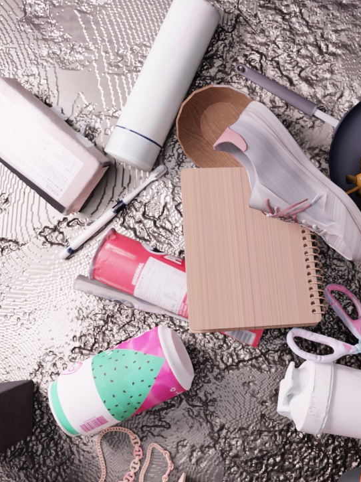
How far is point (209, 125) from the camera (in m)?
0.783
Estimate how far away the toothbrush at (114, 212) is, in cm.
81.8
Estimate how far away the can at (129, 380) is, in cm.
77.1
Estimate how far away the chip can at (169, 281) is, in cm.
78.3
